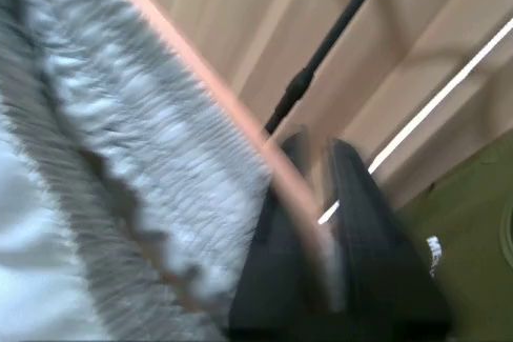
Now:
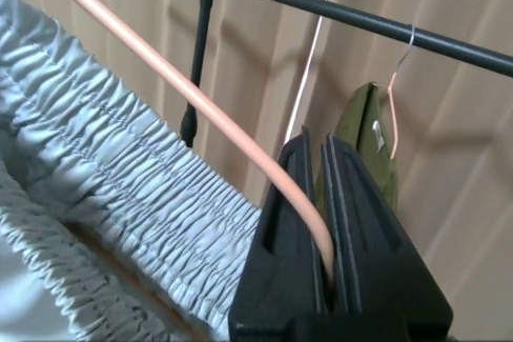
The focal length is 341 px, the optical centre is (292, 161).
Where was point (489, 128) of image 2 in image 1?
out of view
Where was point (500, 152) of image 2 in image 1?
out of view
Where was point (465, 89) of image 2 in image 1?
out of view
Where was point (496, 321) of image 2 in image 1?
out of view
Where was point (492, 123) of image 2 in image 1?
out of view
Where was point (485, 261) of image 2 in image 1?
out of view
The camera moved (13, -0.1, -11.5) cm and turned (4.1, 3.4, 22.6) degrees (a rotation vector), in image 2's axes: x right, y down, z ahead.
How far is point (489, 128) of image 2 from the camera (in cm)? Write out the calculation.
In image 1: out of view, so can't triangulate
Estimated depth ~ 60.1 cm
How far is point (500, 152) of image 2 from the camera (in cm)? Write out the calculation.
In image 1: out of view, so can't triangulate
Estimated depth ~ 61.0 cm
